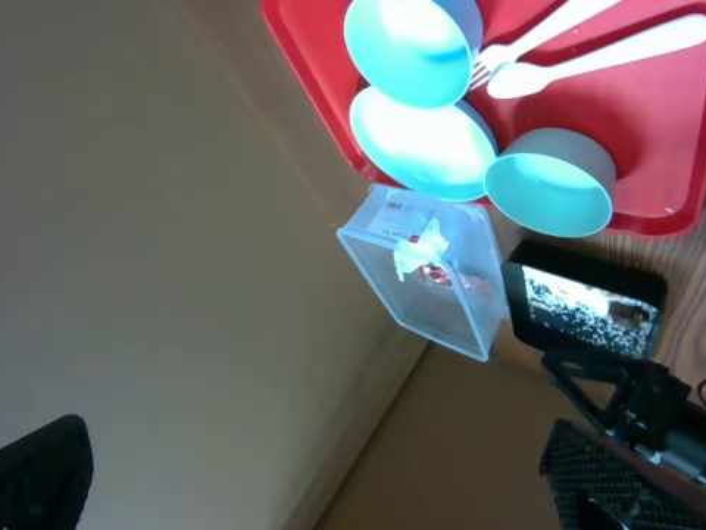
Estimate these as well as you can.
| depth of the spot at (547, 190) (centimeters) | 50.0 |
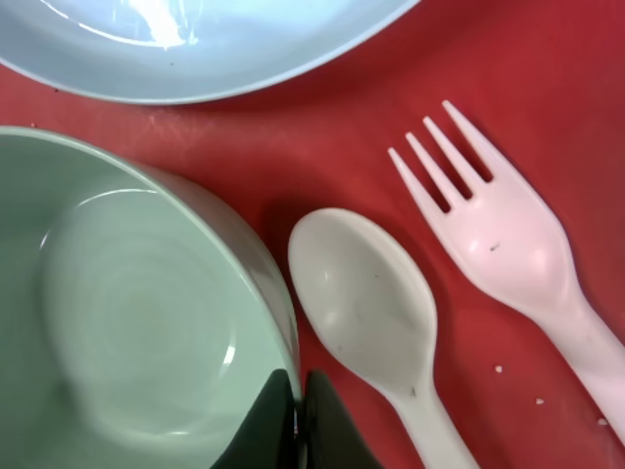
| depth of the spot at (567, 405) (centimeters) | 12.0 |
